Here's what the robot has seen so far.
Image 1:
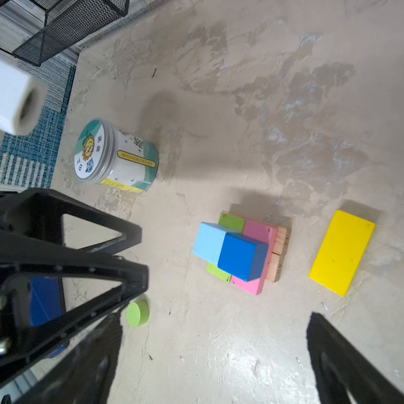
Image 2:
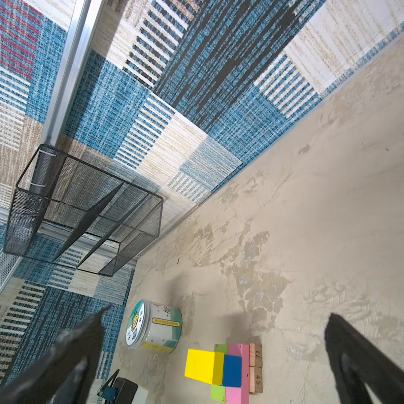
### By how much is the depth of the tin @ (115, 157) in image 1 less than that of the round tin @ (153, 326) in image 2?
15 centimeters

